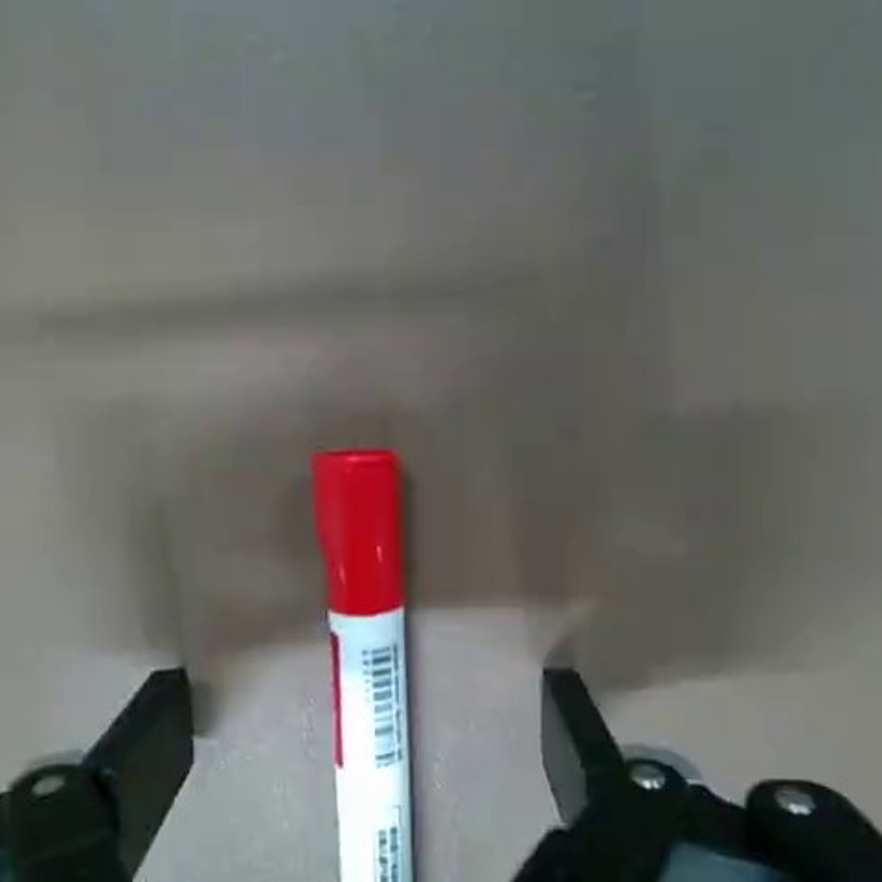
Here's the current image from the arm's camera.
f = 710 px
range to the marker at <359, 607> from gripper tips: 3.3 cm
